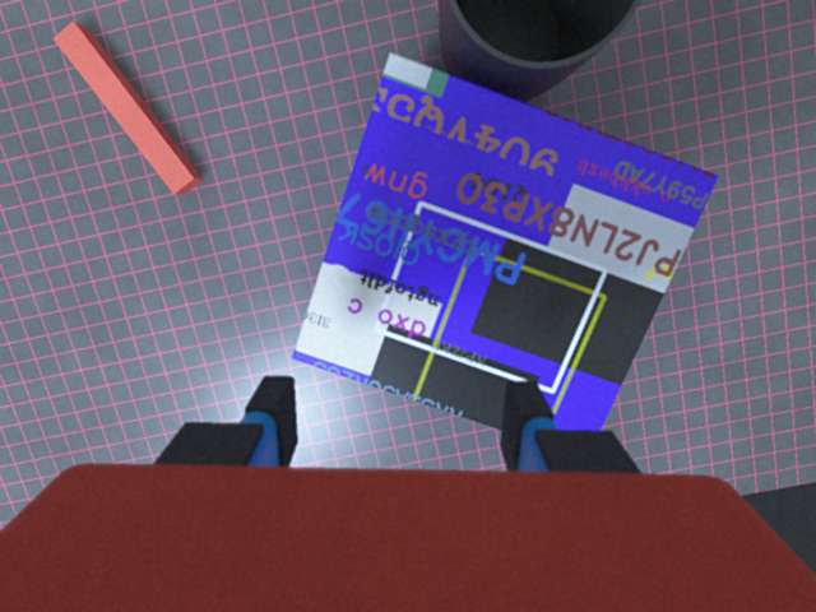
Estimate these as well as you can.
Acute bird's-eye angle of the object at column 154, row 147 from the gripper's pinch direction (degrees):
53
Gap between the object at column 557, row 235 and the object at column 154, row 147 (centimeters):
8.7
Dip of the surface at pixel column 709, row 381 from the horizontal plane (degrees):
0
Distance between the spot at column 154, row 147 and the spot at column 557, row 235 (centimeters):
20.7
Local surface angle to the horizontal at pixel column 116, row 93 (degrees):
1
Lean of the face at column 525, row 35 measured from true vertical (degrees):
90
